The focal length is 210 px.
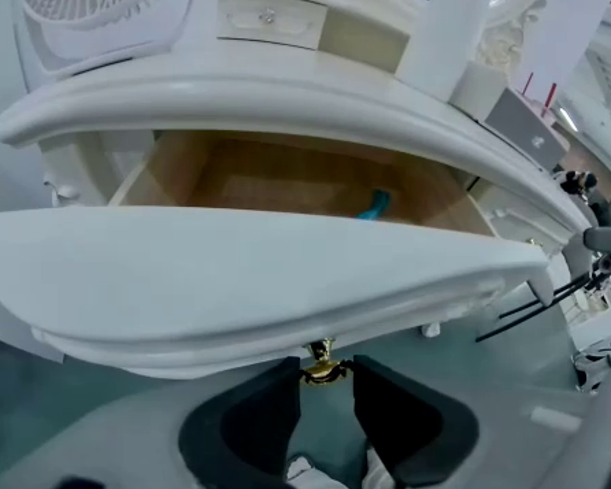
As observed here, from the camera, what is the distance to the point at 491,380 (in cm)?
69.2

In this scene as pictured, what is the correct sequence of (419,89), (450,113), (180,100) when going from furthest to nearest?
(419,89) > (450,113) > (180,100)

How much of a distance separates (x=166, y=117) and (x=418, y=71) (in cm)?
30.7

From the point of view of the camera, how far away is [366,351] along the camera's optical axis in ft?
2.465

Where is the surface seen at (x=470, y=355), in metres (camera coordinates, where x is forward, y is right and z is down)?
(0.774, 0.827, 0.561)

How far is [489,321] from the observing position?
90.4 cm

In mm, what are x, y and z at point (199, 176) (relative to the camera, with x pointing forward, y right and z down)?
(230, -126, -81)

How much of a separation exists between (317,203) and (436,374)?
96.4cm

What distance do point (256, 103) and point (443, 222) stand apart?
0.240 meters

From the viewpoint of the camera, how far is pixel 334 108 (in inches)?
4.15

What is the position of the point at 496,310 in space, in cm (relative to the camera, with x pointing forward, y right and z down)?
(95.5, 119.9, 40.7)

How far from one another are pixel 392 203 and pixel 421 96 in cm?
14.3

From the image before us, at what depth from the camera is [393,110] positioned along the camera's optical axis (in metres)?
0.112

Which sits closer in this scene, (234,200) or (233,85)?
(233,85)

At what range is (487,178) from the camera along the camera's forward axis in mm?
160

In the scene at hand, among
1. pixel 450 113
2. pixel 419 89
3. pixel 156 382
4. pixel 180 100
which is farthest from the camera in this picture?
pixel 156 382

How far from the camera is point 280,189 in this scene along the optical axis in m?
0.241

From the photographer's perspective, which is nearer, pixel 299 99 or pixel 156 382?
pixel 299 99

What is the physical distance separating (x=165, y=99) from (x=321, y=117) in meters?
0.085

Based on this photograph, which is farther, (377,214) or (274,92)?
(377,214)

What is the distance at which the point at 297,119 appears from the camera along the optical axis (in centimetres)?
10.8

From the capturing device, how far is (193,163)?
0.209m

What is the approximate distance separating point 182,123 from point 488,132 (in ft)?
1.191
